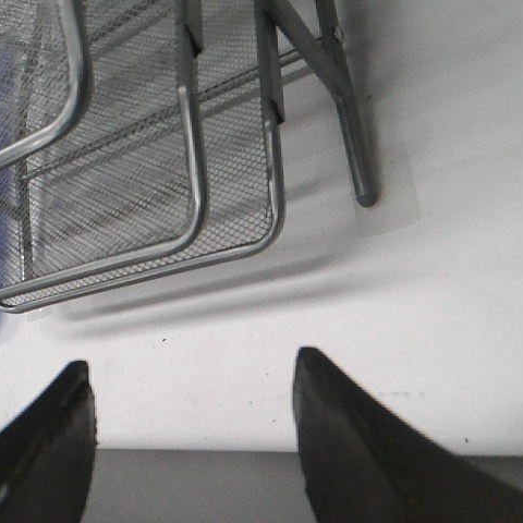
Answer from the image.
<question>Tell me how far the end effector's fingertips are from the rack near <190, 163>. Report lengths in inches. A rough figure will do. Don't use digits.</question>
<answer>Four inches</answer>
